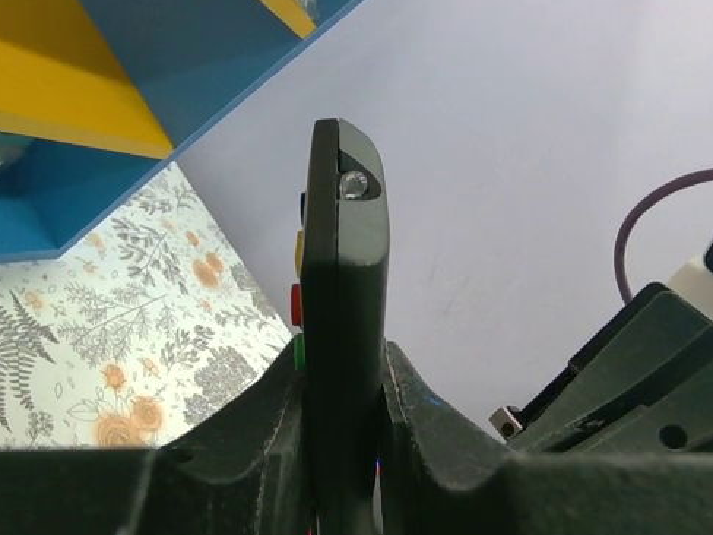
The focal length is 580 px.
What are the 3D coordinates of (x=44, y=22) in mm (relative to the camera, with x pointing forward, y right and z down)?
(362, -198, -155)

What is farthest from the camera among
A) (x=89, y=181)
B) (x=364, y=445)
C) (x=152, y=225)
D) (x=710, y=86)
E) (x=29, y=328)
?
(x=710, y=86)

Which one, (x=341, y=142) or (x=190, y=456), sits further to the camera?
(x=341, y=142)

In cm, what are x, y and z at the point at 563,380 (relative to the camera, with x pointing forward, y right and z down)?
(24.9, 9.0, 4.9)

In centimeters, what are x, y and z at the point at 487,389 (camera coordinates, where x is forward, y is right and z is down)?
(76.9, 17.6, 16.4)

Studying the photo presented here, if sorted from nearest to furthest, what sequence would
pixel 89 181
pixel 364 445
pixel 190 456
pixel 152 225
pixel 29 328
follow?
1. pixel 190 456
2. pixel 364 445
3. pixel 29 328
4. pixel 89 181
5. pixel 152 225

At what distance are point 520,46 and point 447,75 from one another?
0.311ft

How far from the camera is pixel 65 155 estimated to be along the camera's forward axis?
439mm

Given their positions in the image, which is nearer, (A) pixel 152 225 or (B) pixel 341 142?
(B) pixel 341 142

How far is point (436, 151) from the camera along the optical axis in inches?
29.55

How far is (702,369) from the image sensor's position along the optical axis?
198 millimetres

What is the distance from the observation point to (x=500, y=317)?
2.479ft

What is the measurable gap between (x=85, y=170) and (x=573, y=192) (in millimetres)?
557

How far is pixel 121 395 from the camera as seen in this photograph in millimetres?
433

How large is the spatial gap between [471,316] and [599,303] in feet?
0.532

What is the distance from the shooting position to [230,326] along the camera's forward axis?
2.084 ft

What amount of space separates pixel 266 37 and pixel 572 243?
1.601 feet

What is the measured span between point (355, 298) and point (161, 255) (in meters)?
0.558

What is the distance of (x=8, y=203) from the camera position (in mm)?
431

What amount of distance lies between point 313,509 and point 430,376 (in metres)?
0.694

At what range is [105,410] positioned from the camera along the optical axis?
0.409 meters

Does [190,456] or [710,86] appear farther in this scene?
[710,86]

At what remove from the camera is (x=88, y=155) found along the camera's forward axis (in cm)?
43.3
